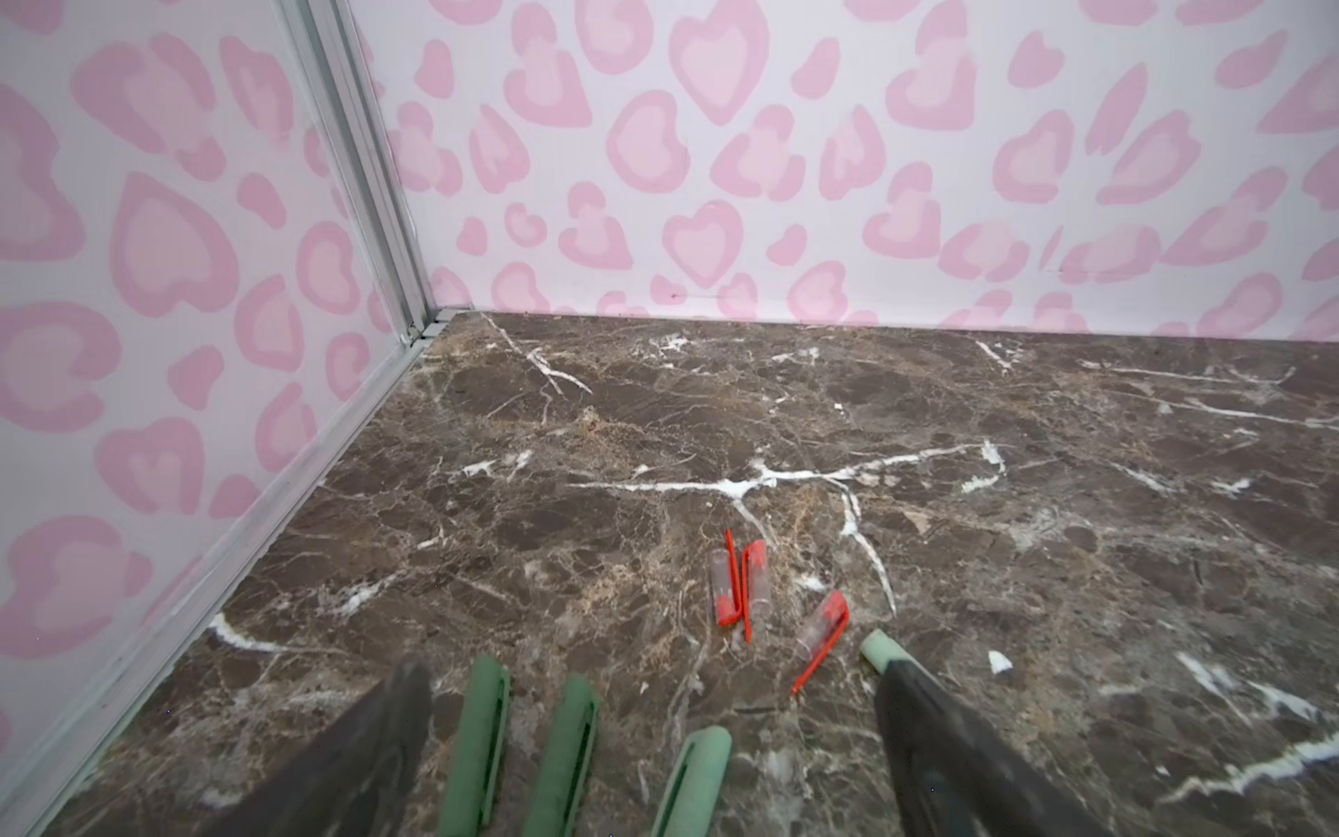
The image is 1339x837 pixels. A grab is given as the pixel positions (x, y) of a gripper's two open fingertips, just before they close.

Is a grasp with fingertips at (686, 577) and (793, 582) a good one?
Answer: Yes

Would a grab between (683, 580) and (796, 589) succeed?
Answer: Yes

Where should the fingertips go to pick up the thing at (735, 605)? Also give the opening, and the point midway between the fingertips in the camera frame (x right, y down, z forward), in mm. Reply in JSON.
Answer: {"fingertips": [[688, 583], [790, 587]], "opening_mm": 51, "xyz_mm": [42, 79, 234]}

